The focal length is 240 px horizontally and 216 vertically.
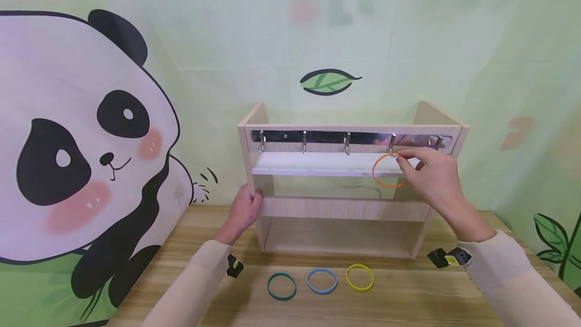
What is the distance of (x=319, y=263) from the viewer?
59.7 cm

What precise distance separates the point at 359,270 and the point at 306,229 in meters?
0.18

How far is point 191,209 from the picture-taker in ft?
2.66

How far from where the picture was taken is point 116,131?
474 millimetres

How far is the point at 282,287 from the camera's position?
1.769ft

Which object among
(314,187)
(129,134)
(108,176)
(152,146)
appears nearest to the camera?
(108,176)

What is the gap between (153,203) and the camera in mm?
607

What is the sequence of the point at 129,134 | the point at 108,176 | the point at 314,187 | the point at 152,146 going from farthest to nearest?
the point at 314,187, the point at 152,146, the point at 129,134, the point at 108,176

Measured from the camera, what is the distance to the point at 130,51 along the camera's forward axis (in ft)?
1.64

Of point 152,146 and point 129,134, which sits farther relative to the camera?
point 152,146

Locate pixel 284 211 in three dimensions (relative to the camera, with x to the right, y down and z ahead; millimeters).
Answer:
(-22, 124, 549)

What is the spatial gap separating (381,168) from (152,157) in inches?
21.50

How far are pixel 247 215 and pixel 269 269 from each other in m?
0.20

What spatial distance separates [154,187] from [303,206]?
40.1 cm

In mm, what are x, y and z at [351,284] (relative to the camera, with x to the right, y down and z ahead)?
(133, 311, 545)

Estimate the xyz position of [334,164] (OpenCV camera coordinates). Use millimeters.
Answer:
(83, 2, 481)

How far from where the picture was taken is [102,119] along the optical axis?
447 mm

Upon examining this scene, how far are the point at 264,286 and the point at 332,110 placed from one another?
496 millimetres

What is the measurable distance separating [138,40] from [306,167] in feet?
1.52

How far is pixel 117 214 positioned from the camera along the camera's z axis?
0.48 m

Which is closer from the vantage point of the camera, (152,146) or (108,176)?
(108,176)

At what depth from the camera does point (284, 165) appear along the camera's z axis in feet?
1.60
